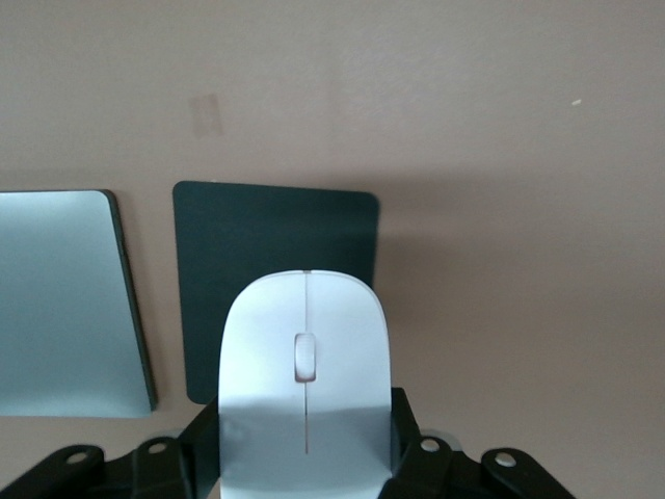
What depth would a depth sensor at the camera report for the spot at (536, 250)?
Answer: 310 mm
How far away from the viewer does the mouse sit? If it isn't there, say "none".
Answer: 136 mm
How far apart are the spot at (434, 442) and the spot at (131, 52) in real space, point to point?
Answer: 317 mm
